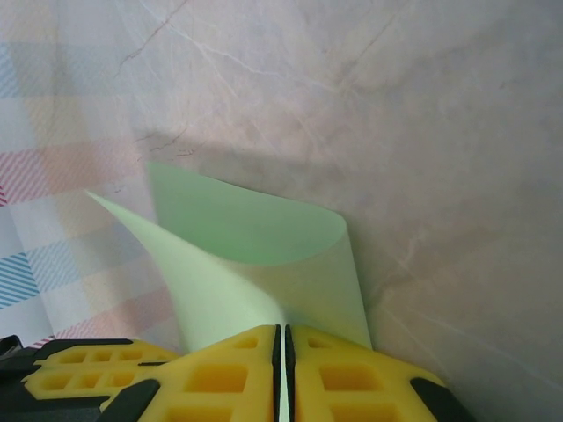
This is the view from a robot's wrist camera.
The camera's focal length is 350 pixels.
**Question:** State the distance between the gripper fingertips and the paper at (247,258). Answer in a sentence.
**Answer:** The gap is 25mm.

